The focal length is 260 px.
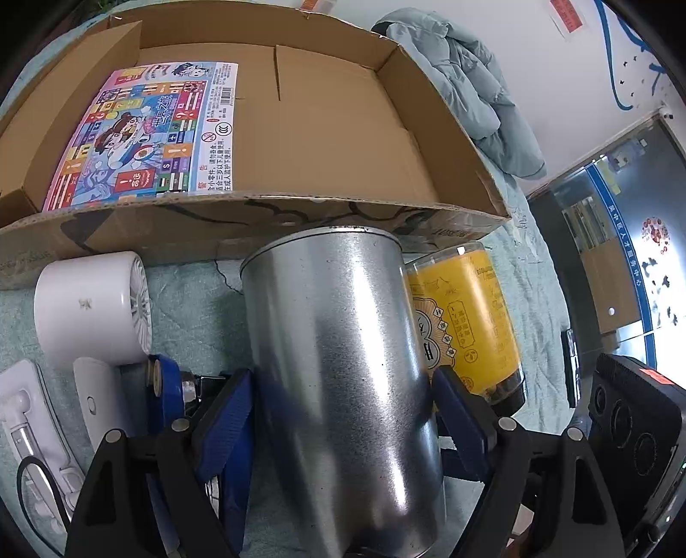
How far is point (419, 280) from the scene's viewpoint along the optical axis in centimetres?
15.1

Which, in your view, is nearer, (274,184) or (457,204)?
(274,184)

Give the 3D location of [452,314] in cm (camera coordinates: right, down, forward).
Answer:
(6.4, 1.0, 14.4)

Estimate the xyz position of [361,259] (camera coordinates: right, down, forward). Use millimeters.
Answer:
(8, -16, 108)

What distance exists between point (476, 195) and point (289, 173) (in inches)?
8.22

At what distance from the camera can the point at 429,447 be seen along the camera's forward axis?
0.100m

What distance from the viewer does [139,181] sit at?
0.118 m

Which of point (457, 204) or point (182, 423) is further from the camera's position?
point (457, 204)

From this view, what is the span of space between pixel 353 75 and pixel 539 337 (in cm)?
55.2

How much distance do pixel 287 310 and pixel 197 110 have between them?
18.6cm

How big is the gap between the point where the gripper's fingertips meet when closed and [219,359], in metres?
0.083

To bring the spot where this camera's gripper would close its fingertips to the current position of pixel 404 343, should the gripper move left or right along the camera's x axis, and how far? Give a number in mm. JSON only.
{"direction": "right", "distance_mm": 26}

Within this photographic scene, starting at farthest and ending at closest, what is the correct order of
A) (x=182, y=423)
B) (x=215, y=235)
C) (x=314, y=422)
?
1. (x=215, y=235)
2. (x=314, y=422)
3. (x=182, y=423)

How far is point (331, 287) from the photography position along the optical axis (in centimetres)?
10.3

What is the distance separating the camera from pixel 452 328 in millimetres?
144

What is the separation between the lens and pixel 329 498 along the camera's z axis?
85 millimetres

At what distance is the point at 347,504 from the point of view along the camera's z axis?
0.083 m

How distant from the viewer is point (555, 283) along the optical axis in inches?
20.08

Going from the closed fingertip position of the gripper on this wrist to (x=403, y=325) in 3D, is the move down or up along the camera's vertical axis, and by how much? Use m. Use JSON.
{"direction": "up", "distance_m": 0.023}

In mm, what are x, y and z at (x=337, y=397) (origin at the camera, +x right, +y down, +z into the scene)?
(-2, 37, 94)

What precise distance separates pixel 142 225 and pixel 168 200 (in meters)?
0.022

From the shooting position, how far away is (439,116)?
28.4 cm

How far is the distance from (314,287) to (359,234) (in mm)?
30

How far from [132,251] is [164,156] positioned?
0.228 feet

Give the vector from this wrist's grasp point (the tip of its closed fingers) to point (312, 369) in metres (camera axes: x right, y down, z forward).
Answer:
(-0.011, -0.007, -0.033)

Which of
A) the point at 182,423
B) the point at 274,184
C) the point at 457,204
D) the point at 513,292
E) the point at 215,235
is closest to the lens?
the point at 182,423
